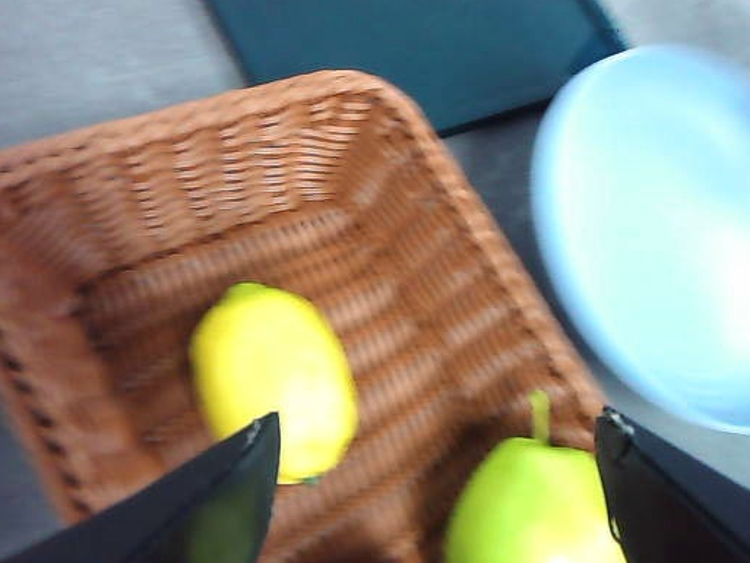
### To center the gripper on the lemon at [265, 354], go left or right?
left

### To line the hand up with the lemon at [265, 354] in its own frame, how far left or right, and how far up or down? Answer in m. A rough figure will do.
left 0.06, down 0.03

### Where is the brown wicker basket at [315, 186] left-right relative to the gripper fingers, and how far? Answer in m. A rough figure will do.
left 0.06

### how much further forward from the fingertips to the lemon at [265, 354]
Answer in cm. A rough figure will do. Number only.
11

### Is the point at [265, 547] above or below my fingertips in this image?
below

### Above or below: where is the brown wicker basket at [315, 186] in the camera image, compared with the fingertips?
above

